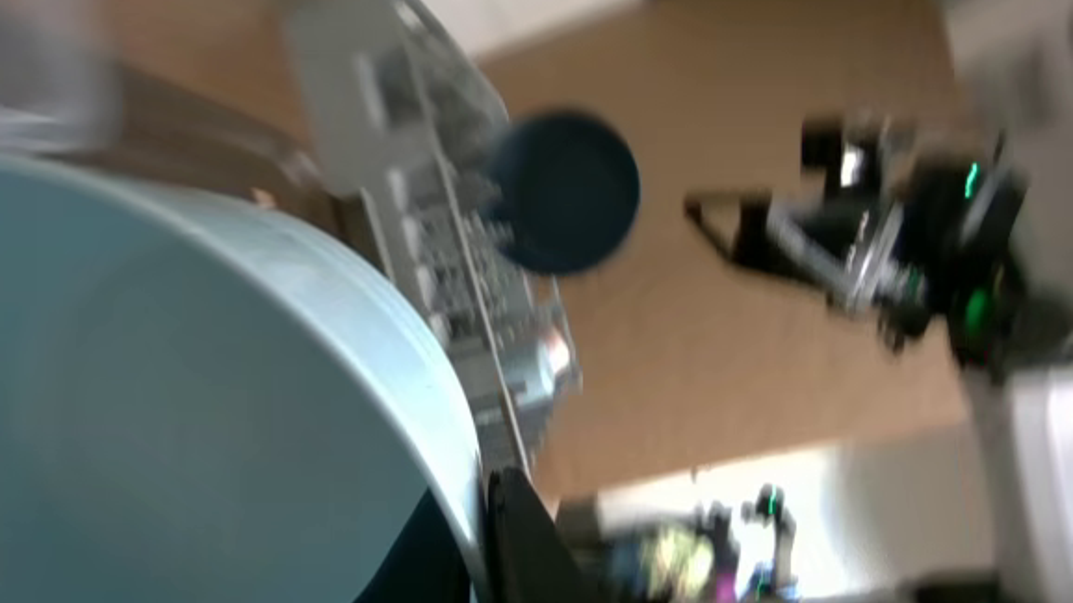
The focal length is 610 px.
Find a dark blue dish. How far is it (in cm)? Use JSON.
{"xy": [567, 193], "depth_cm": 73.4}
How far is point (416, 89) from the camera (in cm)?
47.5
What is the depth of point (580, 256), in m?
0.717
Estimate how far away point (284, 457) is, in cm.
12.3
